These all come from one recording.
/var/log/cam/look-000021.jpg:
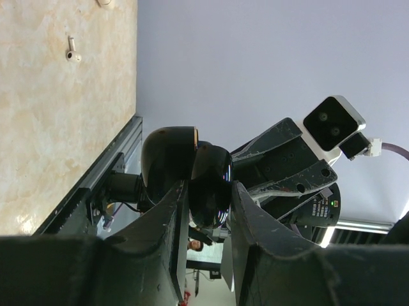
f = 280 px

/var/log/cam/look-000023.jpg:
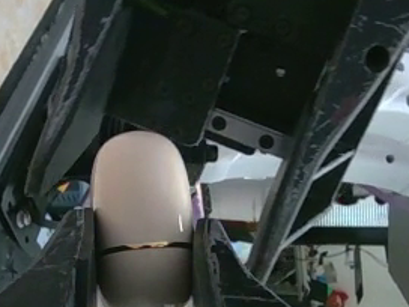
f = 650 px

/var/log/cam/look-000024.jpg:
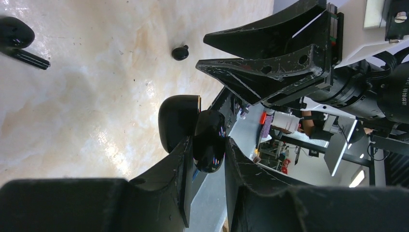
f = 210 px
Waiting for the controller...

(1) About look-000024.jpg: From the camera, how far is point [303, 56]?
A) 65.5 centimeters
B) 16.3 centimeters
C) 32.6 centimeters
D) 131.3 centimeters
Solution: B)
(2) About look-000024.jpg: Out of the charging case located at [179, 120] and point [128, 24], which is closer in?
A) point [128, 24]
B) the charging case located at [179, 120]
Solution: B)
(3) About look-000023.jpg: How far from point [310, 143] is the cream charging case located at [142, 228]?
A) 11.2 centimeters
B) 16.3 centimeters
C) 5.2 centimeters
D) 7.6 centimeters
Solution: D)
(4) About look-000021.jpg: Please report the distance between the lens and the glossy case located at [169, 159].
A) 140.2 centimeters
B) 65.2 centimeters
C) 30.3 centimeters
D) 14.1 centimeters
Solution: D)
